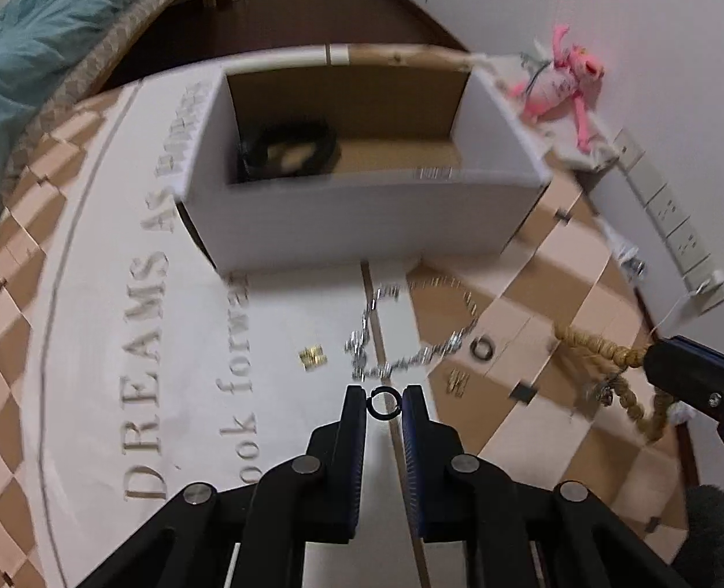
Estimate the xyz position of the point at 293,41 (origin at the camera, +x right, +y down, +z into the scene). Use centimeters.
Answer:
(-30.4, -106.5, 120.2)

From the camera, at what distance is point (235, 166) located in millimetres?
221

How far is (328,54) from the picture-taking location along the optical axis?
0.327m

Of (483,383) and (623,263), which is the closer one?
(483,383)

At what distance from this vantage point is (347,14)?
1390mm

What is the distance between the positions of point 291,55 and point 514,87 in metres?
0.646

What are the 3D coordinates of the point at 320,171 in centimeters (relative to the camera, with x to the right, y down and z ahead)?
(-2.9, -8.4, 23.4)

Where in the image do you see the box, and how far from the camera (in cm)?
(368, 223), 17.3 cm

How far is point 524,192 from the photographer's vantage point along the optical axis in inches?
6.38

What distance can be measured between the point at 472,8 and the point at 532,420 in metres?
1.433

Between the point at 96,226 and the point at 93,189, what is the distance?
0.156 ft

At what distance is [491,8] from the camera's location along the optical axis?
86.4 cm

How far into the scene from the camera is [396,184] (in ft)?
0.487

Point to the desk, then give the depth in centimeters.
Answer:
(90,373), 16.4 centimeters

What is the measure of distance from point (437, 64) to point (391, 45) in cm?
135.0

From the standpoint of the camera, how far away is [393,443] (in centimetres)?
16.3

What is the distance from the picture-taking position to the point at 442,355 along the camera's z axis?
185 mm

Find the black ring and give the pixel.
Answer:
[383,403]

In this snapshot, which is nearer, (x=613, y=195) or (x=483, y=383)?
(x=483, y=383)

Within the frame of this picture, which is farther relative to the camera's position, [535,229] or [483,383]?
[535,229]
